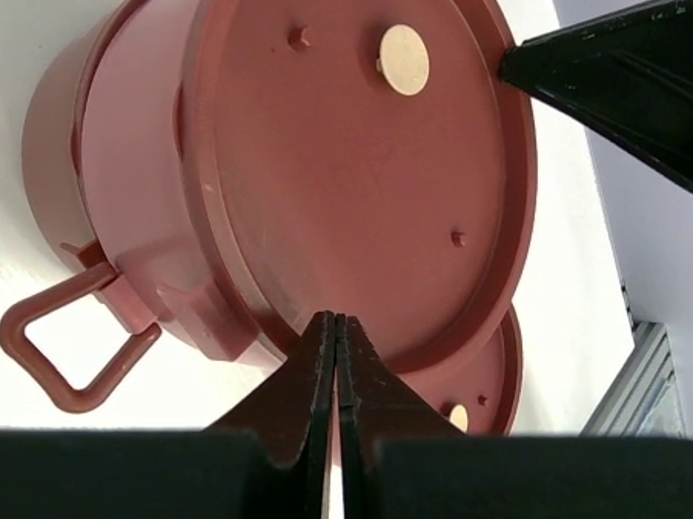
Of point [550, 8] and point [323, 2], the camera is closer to point [323, 2].
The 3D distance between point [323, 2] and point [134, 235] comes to 8 centimetres.
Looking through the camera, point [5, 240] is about 26 centimetres away.
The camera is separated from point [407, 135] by 19 centimetres.
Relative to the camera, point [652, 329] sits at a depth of 76 centimetres.
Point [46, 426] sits 27 centimetres from the camera.
